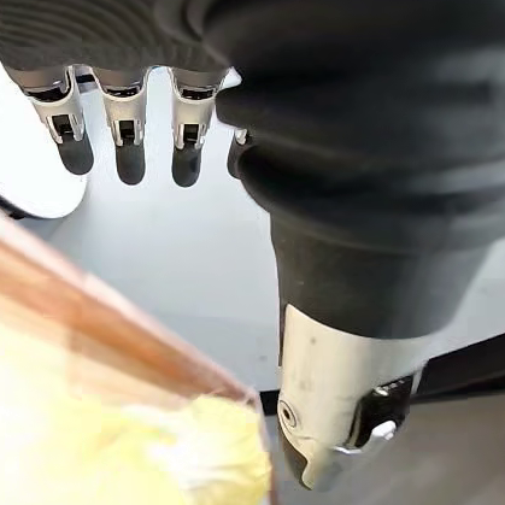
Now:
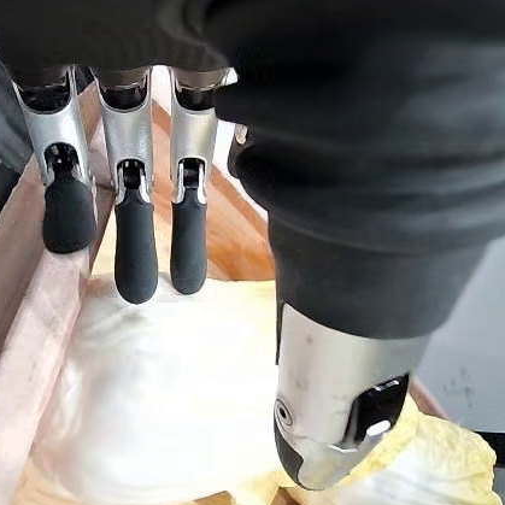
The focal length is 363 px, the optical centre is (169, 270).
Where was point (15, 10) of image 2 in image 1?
on the gripper
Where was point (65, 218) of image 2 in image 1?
moved
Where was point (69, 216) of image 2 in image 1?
moved
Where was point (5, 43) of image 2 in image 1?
on the gripper
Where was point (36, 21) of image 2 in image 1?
on the gripper
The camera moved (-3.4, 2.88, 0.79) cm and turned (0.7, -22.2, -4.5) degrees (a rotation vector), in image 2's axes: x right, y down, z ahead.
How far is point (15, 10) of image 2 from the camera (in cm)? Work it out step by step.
Match in image 1: it moves with the camera, so can't triangulate
Estimated depth ~ 6.9 cm
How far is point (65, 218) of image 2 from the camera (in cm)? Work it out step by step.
Match in image 1: it moved, so can't triangulate
Estimated depth ~ 11.5 cm
